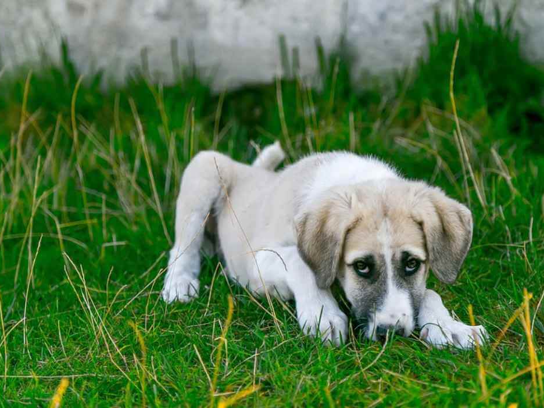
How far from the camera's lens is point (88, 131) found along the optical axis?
6.55 meters

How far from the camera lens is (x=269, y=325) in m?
4.07

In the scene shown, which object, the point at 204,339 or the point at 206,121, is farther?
the point at 206,121

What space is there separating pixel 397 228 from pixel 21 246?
2.91 metres

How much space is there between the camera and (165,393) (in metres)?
3.39

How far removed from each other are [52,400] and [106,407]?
0.24m

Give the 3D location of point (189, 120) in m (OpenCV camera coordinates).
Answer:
(-0.68, -0.69, 6.45)

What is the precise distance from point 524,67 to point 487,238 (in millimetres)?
2024

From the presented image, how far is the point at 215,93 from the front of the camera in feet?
22.8

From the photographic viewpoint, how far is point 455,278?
150 inches

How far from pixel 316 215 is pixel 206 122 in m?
3.13

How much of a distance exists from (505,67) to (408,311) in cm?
332

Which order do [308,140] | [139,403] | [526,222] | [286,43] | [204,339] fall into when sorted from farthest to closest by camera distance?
[286,43] > [308,140] > [526,222] > [204,339] > [139,403]

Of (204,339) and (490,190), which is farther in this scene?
(490,190)

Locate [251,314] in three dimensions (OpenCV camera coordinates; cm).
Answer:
(-11, 59, 421)

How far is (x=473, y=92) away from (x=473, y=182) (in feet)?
4.10

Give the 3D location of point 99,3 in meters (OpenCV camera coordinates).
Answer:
(-1.53, -1.78, 7.01)

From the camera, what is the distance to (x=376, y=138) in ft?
19.6

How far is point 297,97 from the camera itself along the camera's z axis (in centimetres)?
636

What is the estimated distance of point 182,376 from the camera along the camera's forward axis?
3.47 meters

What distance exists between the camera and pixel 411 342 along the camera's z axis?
3660mm

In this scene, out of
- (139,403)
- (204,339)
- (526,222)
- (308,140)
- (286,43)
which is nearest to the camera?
(139,403)

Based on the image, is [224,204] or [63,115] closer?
[224,204]
